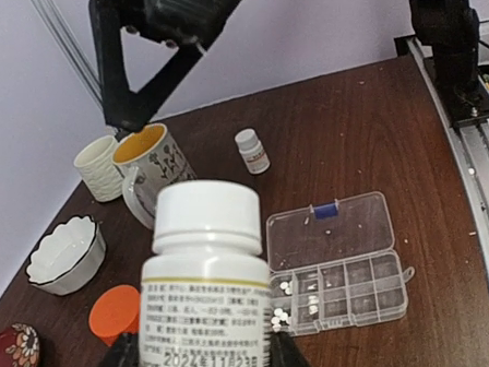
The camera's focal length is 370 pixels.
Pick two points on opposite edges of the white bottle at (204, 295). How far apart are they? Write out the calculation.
Actual size ≈ 3.1 cm
Edge pixels: (141, 294), (271, 298)
Size in pixels = √((271 − 141)² + (298 − 294)²) = 130 px
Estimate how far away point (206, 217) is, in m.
0.09
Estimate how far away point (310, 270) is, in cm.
34.3
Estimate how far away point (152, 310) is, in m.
0.08
